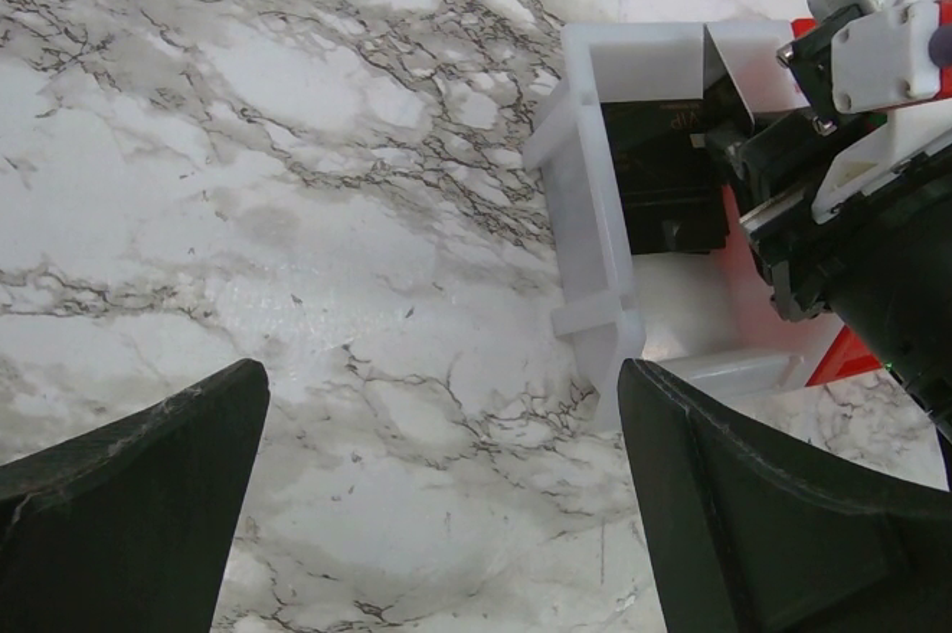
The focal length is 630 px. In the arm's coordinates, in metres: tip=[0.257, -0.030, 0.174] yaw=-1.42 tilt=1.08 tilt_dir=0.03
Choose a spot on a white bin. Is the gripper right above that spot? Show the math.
White bin: at (674, 310)
Spot straight below the gripper: (383, 398)
Error right in the image ~ 0.159 m
Error up in the image ~ 0.050 m
Image right, in the arm's axes = (cos(yaw), sin(yaw)) = (cos(-1.42), sin(-1.42)) = (0.150, -0.989)
Image up, in the arm's axes = (-sin(yaw), cos(yaw)) = (0.989, 0.150)
Move = error right * image right + error up * image up = 0.159 * (0.150, -0.989) + 0.050 * (0.989, 0.150) = (0.073, -0.150) m
Target = tip + move = (0.257, -0.030) + (0.073, -0.150) = (0.330, -0.180) m
Distance to move = sqrt(0.073**2 + (-0.150)**2) = 0.167 m
Lined up (within 0.02 m)? 0.167 >= 0.02, so no
